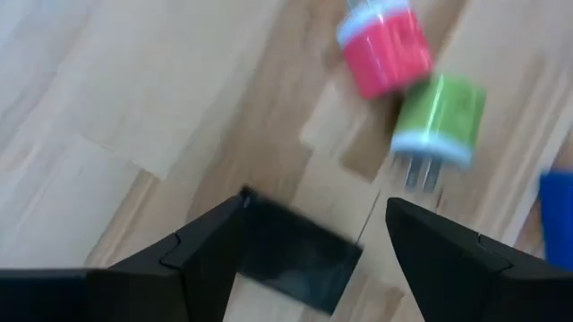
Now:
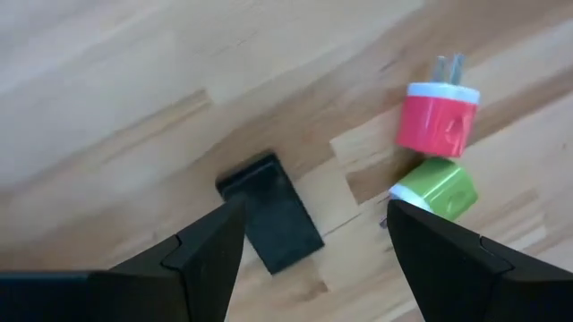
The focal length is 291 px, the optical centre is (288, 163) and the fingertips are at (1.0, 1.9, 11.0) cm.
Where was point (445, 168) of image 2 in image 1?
[429, 86]
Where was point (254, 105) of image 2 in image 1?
[201, 153]
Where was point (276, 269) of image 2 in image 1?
[331, 309]
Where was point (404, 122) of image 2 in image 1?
[357, 72]
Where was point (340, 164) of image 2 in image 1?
[326, 152]
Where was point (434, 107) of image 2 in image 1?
[372, 37]
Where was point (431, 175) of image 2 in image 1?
[420, 102]
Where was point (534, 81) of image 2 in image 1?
out of view
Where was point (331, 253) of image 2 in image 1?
[381, 258]
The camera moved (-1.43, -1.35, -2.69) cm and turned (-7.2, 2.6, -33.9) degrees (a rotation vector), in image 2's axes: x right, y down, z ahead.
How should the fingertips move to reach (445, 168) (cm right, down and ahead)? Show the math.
In image 1: (429, 86)
Lens distortion: small
Without the rotation = (429, 86) rotated by (7.2, -2.6, 33.9) degrees = (446, 140)
Disparity in y = 140 − 168 = -28 px
Pixels from centre = 140 − 163 = -23 px
Depth = (focal length × move down − pixels from centre × move ahead) / disparity = (291 × (-1.35) − (-23) × (-2.69)) / (-28) = (-392.85 − 61.87) / (-28) = -454.72 / (-28) = 16.2 cm
Right of the camera = (x − centre x) × depth / focal length = (445 − 288) × 16.2 / 291 = 8.7 cm
Down from the camera = (y − centre y) × depth / focal length = (168 − 163) × 16.2 / 291 = 0.3 cm
From the fingertips = (right, down, depth) − fingertips = (8.7, 0.3, 16.2) − (1.0, 1.9, 11.0) = (7.7, -1.6, 5.2) cm
Between the fingers? no
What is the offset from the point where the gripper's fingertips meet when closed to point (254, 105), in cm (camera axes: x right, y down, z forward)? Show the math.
In image 1: (201, 153)
Lens distortion: small
Without the rotation = (201, 153) rotated by (7.2, -2.6, 33.9) degrees = (217, 65)
Disparity in y = 65 − 105 = -40 px
Pixels from centre = 65 − 163 = -98 px
Depth = (focal length × move down − pixels from centre × move ahead) / disparity = (291 × (-1.35) − (-98) × (-2.69)) / (-40) = (-392.85 − 263.62) / (-40) = -656.47 / (-40) = 16.4 cm
Right of the camera = (x − centre x) × depth / focal length = (254 − 288) × 16.4 / 291 = -1.9 cm
Down from the camera = (y − centre y) × depth / focal length = (105 − 163) × 16.4 / 291 = -3.3 cm
From the fingertips = (right, down, depth) − fingertips = (-1.9, -3.3, 16.4) − (1.0, 1.9, 11.0) = (-2.9, -5.2, 5.4) cm
Between the fingers? no
